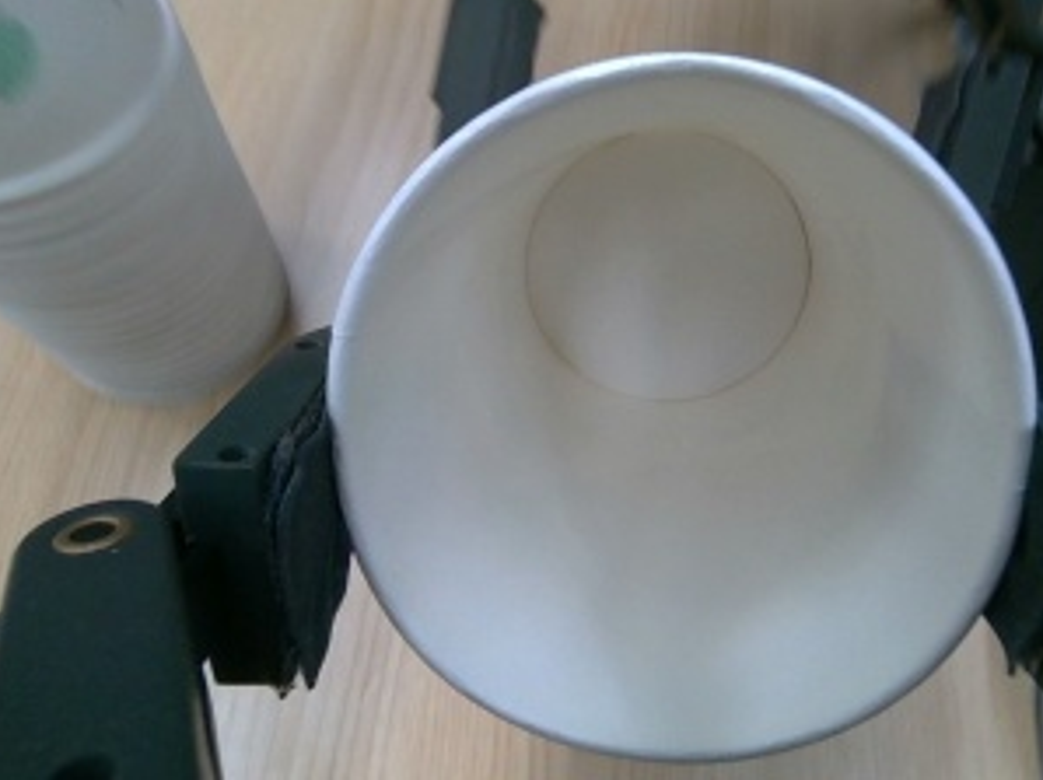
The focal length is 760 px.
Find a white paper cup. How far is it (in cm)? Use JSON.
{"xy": [684, 393], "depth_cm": 13.3}
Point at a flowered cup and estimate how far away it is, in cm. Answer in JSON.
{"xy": [19, 131], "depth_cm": 13.0}
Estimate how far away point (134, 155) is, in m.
0.149
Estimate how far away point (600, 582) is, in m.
0.096
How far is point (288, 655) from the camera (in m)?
0.073
